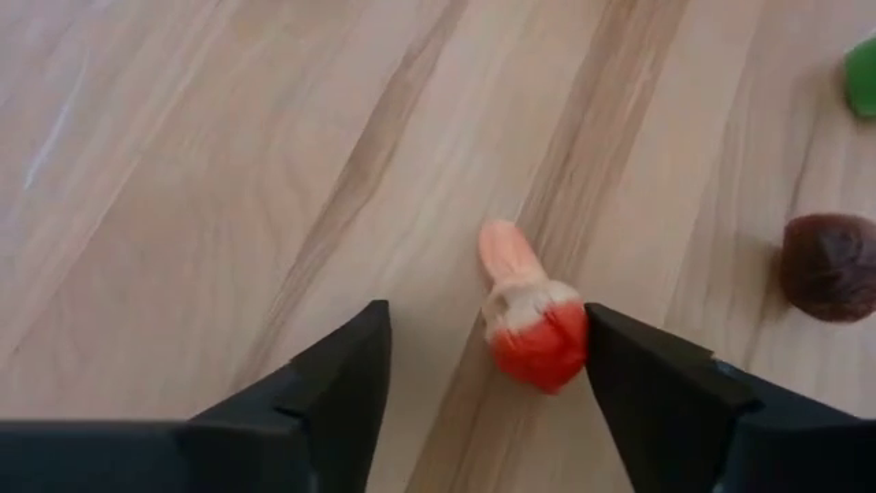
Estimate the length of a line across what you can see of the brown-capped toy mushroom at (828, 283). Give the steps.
Actual size ≈ 2.7 cm
Opposite edges: (828, 214), (828, 321)
Apparent size = 321 - 214 = 107 px
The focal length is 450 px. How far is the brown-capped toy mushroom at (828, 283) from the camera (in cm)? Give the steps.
Depth = focal length × actual size / apparent size = 450 × 2.7 / 107 = 11.4 cm
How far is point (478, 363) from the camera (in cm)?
10.8
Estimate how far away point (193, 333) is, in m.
0.101
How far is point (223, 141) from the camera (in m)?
0.110
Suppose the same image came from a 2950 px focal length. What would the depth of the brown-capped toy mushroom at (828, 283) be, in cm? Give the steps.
Depth = focal length × actual size / apparent size = 2950 × 2.7 / 107 = 74.4 cm
